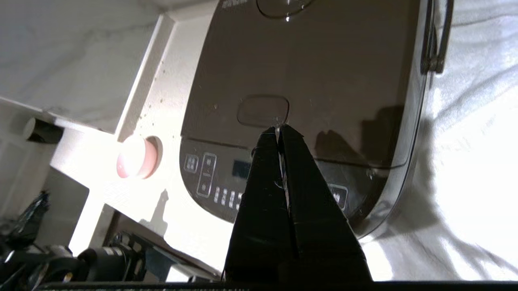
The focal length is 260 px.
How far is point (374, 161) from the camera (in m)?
0.19
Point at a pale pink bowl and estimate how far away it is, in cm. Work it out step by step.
Pixel: (137, 156)
Opposite edges: (131, 177), (143, 138)
Apparent span = √((143 − 131)² + (177 − 138)²) = 41 px
True span ≈ 10.9 cm
Depth = focal length × true span ÷ apparent span = 260 × 10.9 ÷ 41 = 69.1 cm
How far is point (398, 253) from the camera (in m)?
0.33
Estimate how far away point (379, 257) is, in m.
0.34
